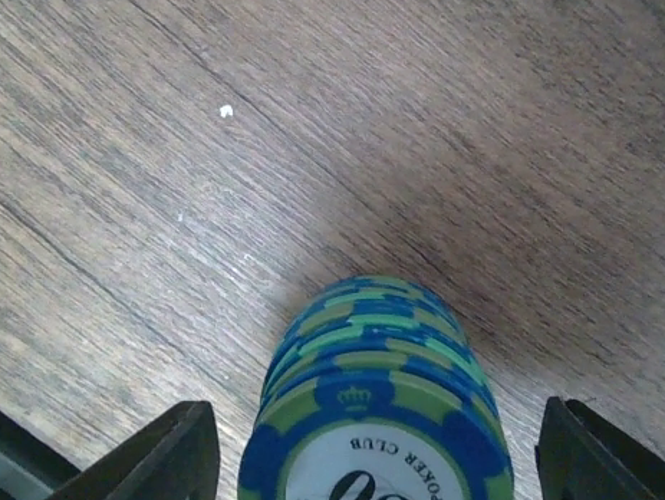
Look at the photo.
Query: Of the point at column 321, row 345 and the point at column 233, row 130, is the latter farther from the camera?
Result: Yep
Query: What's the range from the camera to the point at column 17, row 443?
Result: Around 14.0 cm
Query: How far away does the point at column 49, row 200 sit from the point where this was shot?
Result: Around 12.4 cm
